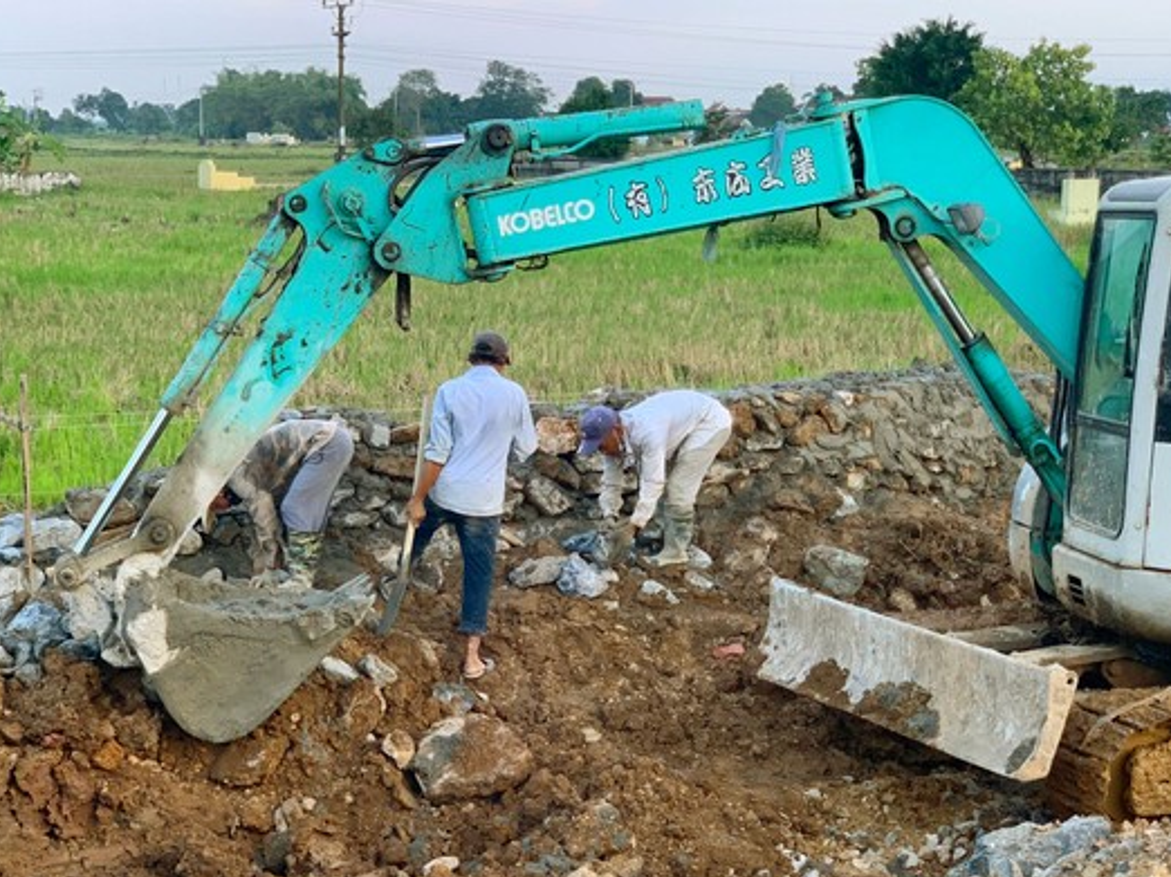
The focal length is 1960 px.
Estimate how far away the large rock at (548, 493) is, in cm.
1103.1
